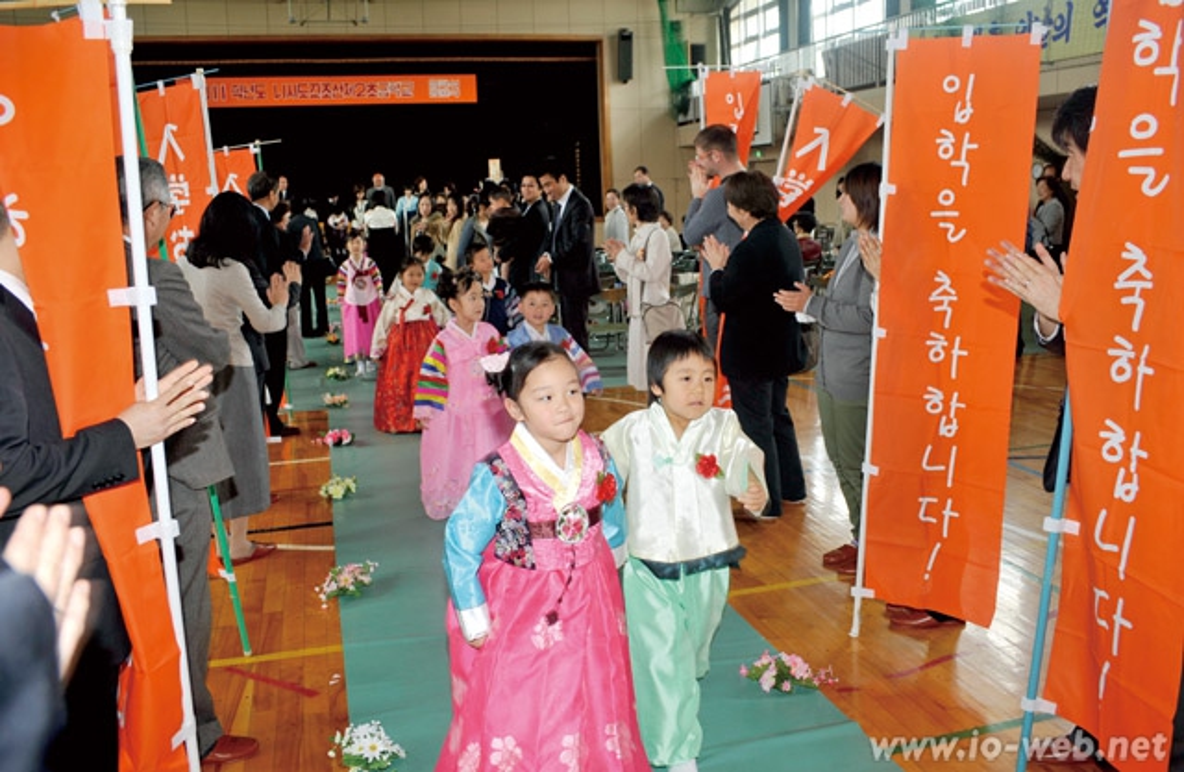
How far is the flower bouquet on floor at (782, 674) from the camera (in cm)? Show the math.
Edges: (739, 671), (831, 671)
Physical span ≈ 28.4 cm
Apparent span = 831 - 739 = 92 px
Focal length ≈ 1010 px
Distance = focal length * physical span / apparent span = 1010 * 28.4 / 92 = 311.8 cm
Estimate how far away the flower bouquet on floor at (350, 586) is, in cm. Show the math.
Edges: (315, 589), (376, 567)
Physical span ≈ 25.6 cm
Apparent span = sqrt((376 - 315)^2 + (589 - 567)^2) = 65 px
Distance = focal length * physical span / apparent span = 1010 * 25.6 / 65 = 397.8 cm
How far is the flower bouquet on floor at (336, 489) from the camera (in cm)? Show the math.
Edges: (320, 488), (357, 488)
Physical span ≈ 19.1 cm
Apparent span = 357 - 320 = 37 px
Distance = focal length * physical span / apparent span = 1010 * 19.1 / 37 = 521.4 cm
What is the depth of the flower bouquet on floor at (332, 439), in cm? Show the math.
Edges: (315, 439), (354, 437)
Physical span ≈ 24.6 cm
Apparent span = sqrt((354 - 315)^2 + (439 - 437)^2) = 39 px
Distance = focal length * physical span / apparent span = 1010 * 24.6 / 39 = 637.1 cm
